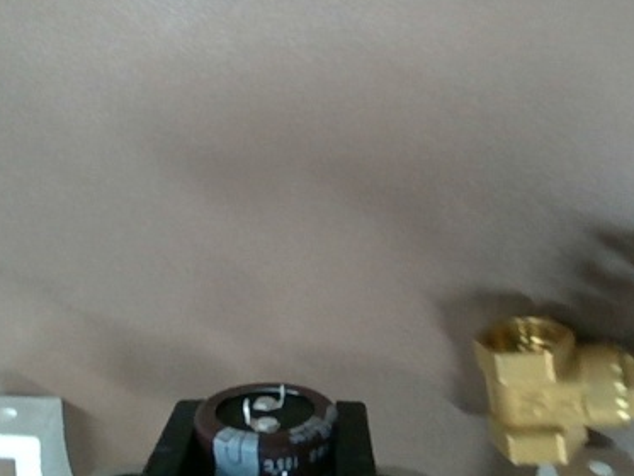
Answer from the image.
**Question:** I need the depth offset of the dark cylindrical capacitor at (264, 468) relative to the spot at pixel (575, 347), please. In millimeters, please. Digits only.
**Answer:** -56

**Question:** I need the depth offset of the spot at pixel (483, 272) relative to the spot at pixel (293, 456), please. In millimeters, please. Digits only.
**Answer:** 66

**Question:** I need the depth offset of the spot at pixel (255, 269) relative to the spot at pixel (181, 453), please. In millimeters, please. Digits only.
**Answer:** 59

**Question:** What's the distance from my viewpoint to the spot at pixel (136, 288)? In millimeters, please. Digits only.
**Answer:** 198

